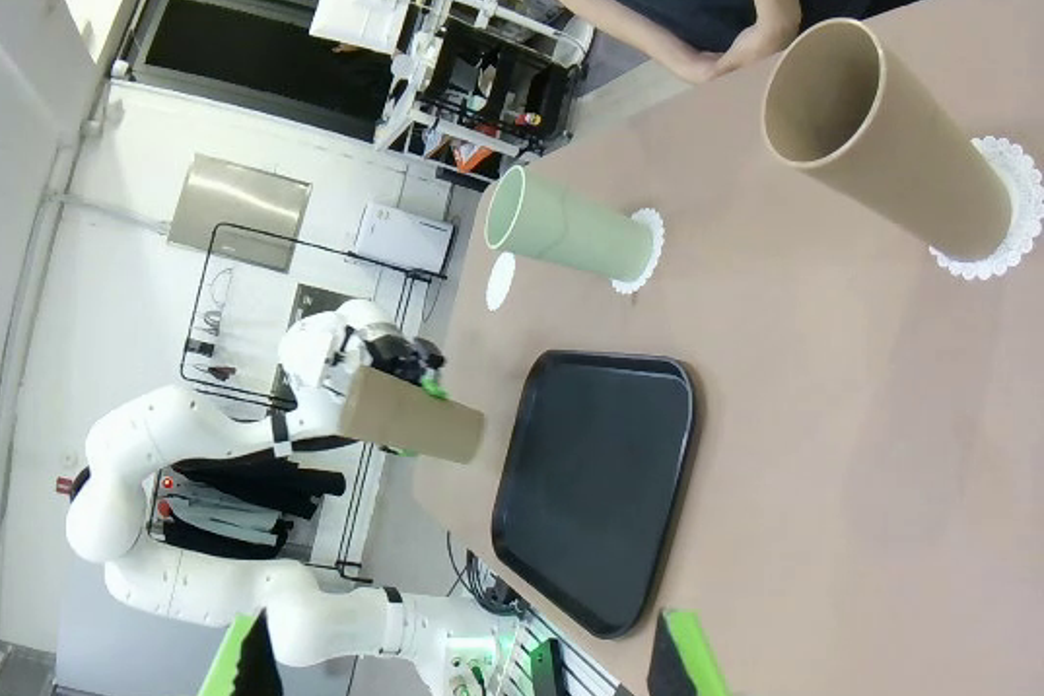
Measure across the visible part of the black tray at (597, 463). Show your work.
Actual size: about 26.5 cm
Edge pixels: (562, 607), (623, 355)
Size in pixels = sqrt((623 - 562)^2 + (607 - 355)^2) = 259 px
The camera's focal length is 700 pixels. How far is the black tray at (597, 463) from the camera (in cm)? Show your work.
Distance from the camera = focal length * actual size / size in pixels = 700 * 26.5 / 259 = 71.6 cm
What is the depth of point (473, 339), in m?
1.134
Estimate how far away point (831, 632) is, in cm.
38.6
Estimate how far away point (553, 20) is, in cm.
329.6
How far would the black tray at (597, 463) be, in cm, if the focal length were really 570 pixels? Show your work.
Distance from the camera = focal length * actual size / size in pixels = 570 * 26.5 / 259 = 58.3 cm
